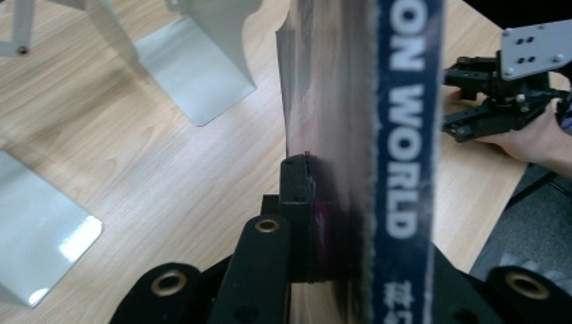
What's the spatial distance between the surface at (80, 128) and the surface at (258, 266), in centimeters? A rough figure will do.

33 cm

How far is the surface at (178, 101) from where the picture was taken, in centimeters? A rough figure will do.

33 cm

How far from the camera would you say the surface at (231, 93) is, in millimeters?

341 mm

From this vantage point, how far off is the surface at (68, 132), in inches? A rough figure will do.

12 in

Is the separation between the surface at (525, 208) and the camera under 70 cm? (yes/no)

no

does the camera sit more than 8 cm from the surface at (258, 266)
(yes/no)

no

